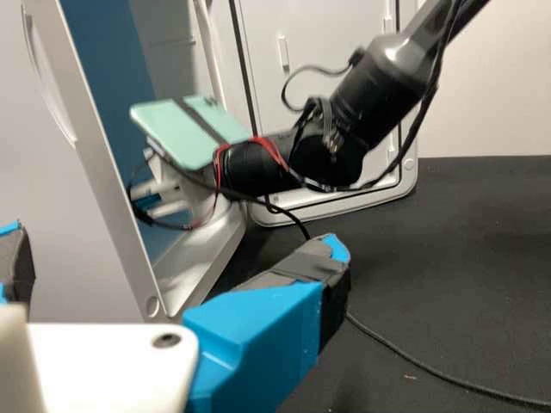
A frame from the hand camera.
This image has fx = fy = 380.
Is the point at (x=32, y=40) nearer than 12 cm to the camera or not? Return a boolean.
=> false
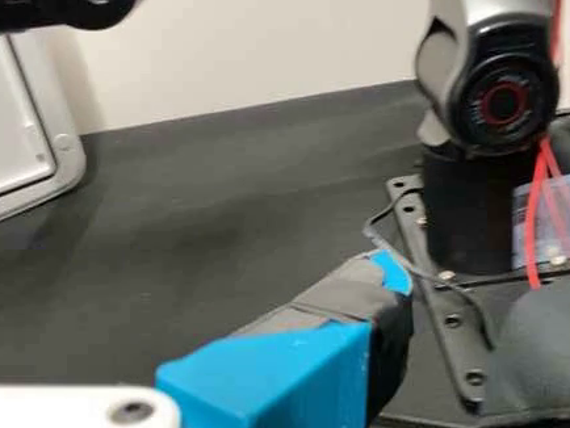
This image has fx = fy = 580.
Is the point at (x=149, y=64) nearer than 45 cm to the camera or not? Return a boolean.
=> false
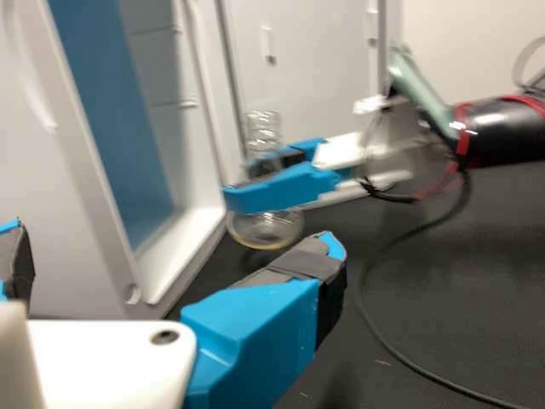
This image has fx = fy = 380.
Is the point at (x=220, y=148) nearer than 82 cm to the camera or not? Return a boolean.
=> true
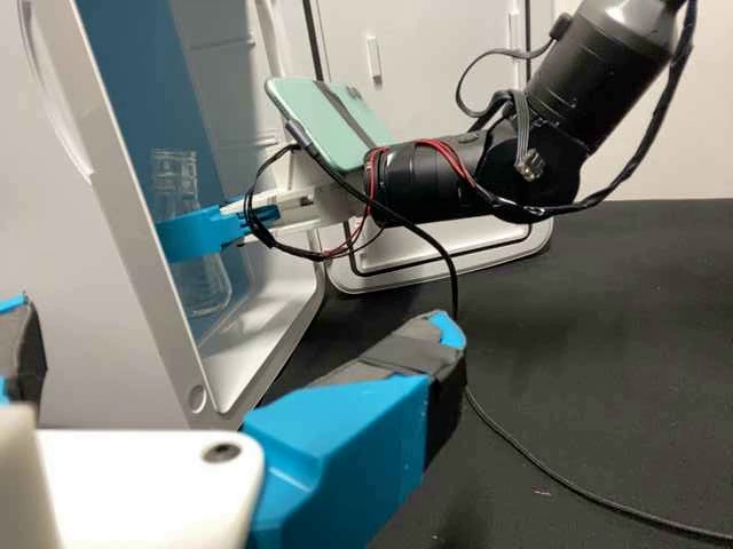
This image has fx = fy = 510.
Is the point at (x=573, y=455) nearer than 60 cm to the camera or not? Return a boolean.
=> true
